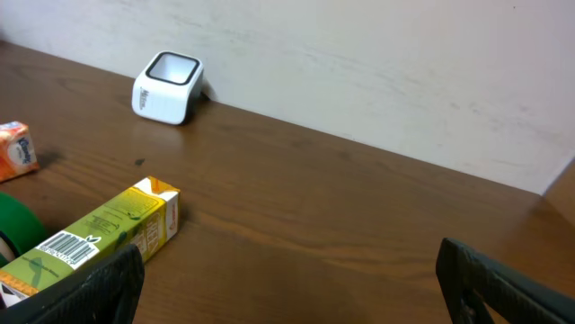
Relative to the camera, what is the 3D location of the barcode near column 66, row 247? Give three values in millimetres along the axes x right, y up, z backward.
(-148, -59, -196)
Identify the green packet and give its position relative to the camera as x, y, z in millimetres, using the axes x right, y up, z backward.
(-118, -47, -231)
